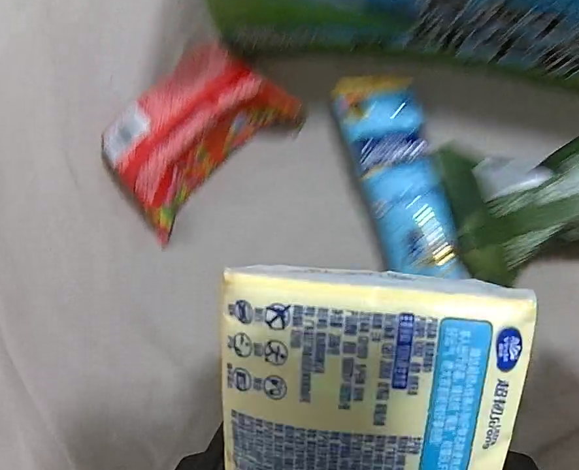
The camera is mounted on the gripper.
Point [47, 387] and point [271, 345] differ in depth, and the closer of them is point [271, 345].
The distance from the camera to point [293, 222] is 24.5cm.
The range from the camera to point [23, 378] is 23.8cm.
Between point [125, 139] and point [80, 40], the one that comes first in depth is point [125, 139].
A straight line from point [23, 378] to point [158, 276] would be 13.8cm long.
